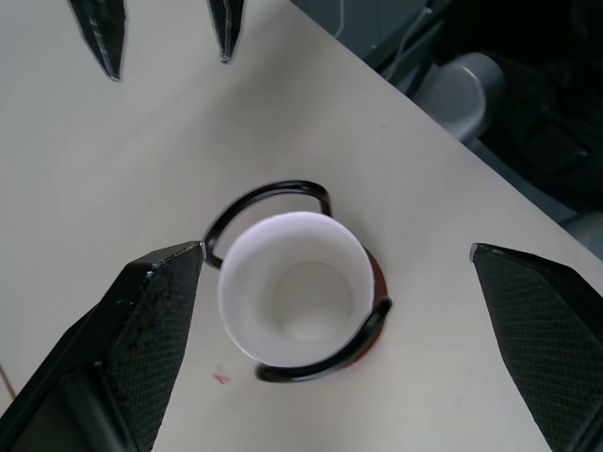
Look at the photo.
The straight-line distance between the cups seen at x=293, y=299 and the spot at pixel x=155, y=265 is 0.20m.
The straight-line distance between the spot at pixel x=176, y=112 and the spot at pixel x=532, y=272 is 0.32m.
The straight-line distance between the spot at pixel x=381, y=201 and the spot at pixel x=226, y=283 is 0.15m.
